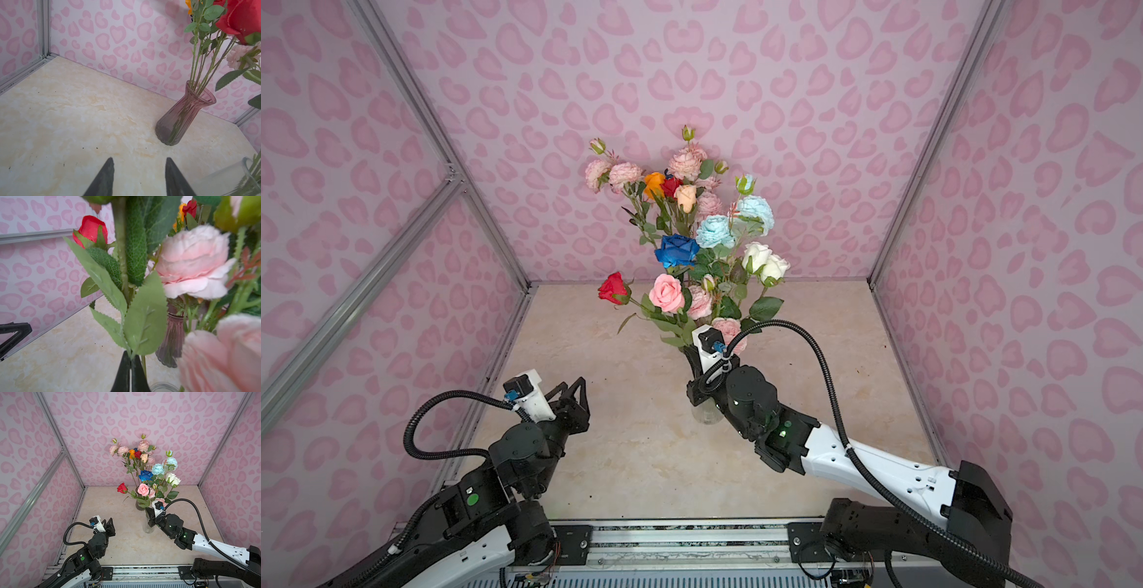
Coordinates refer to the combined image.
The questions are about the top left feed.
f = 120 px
Query: In this wrist-cam shot, is the red rose at (251, 12) right of the fingers? True or false?
Result: True.
Query: quick one: wrist camera frame, up or down for the fingers to point at the red rose at (251, 12)
Result: Up.
